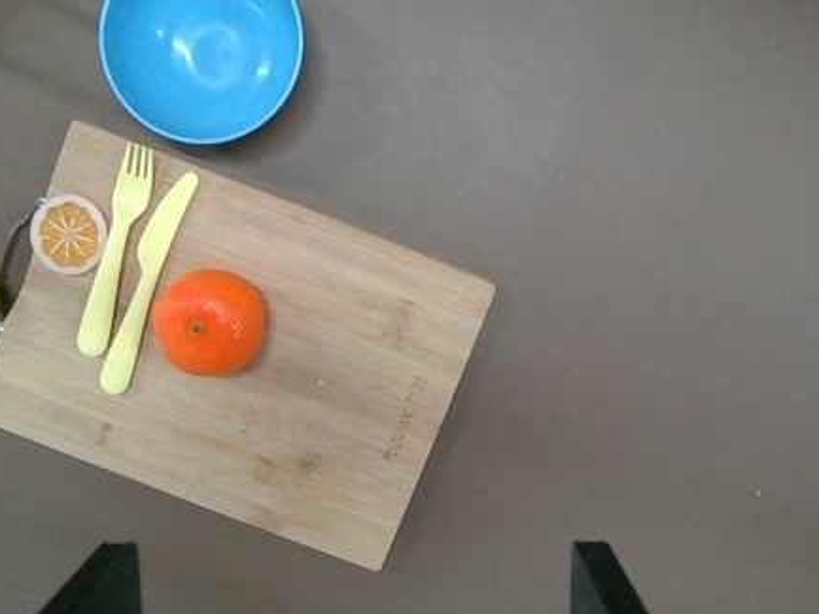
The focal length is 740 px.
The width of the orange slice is 0.06 m.
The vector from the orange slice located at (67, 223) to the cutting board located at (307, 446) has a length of 0.24 m.
